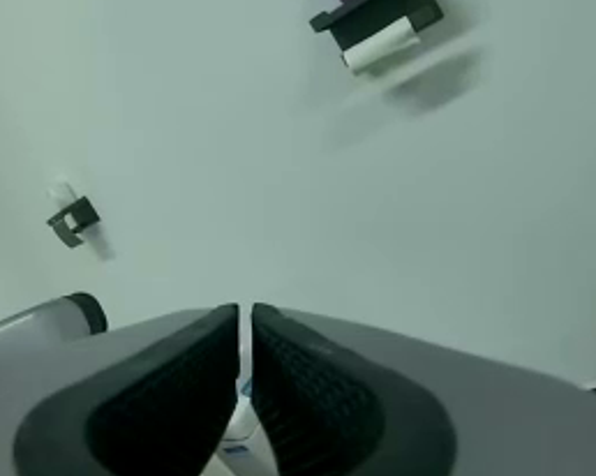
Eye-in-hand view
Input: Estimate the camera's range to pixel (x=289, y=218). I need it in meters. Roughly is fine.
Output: Approximately 0.77 meters.
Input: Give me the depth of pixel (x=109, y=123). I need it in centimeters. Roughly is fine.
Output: Approximately 82 centimeters.
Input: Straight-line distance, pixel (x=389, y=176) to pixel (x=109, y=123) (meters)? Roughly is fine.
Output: Approximately 0.72 meters.
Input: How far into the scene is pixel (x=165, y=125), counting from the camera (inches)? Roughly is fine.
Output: Approximately 30 inches.
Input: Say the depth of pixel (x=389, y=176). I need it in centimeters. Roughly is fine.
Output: Approximately 64 centimeters.
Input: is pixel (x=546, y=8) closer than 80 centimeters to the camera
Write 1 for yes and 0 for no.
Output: 1
